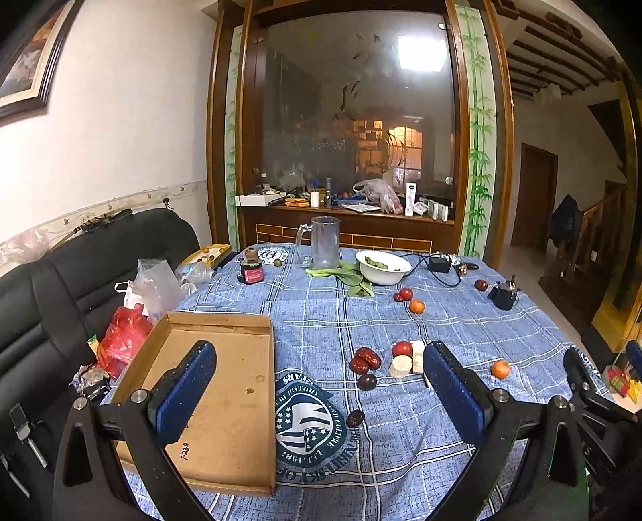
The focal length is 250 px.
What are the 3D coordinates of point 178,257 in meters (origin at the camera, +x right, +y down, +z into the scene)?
(-0.792, -0.072, 1.218)

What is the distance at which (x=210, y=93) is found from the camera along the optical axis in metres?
1.183

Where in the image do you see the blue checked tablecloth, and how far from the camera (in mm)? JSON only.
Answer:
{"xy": [321, 321], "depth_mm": 477}

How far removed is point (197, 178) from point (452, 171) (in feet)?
5.563

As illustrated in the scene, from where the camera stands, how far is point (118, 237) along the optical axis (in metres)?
0.901

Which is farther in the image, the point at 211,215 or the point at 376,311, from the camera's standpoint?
the point at 211,215

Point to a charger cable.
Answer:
(439,264)

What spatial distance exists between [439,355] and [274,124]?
62.06 inches

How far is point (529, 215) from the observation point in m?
3.249

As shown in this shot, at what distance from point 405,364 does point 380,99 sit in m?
1.307

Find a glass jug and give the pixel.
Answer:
[324, 241]

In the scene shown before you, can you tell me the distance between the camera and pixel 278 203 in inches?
51.61

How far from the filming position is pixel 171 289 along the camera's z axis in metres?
0.799

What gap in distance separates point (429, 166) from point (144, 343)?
1379mm

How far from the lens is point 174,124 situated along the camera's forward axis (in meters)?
1.251

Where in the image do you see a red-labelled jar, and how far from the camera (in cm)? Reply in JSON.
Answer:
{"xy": [252, 272], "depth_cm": 60.8}

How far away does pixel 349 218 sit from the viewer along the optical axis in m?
1.177

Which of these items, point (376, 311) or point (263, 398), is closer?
point (263, 398)

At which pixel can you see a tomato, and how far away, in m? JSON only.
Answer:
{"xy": [402, 348], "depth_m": 0.372}

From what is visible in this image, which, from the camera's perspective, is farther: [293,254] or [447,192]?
[447,192]

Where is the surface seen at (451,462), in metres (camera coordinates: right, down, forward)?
(0.154, 0.226, 0.191)

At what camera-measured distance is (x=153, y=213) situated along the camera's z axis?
113.9 centimetres

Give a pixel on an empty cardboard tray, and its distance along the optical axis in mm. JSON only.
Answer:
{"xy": [224, 384], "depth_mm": 308}
